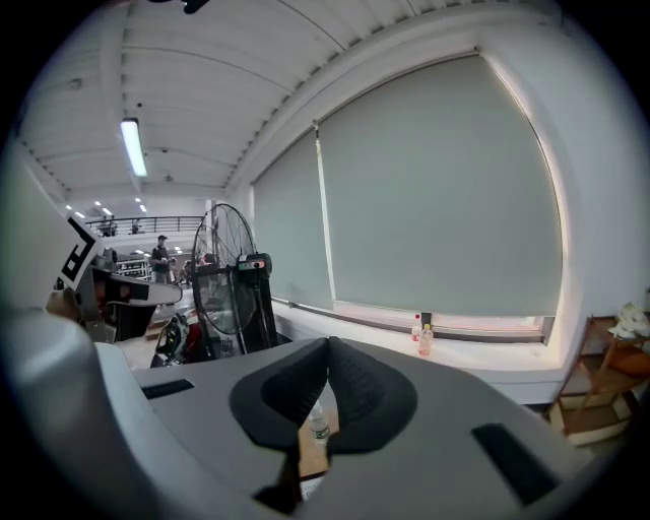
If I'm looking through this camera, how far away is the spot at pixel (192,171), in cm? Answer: 241.4
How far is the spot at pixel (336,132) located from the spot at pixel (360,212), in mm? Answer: 1006
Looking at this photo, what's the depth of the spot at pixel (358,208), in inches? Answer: 55.5
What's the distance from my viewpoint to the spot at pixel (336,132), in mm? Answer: 1450
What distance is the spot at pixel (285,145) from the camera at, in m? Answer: 1.964
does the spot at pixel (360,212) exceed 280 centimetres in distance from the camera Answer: no
